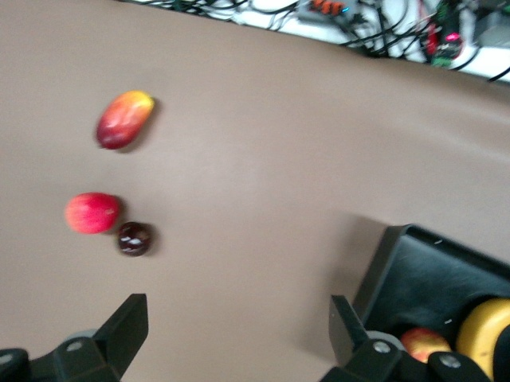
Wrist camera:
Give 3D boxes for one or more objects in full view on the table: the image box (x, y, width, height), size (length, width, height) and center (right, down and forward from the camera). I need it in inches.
1. pink red fruit: [65, 193, 55, 41], [3.0, 2.7, 2.8], [-10.8, 1.5, 21.3] in

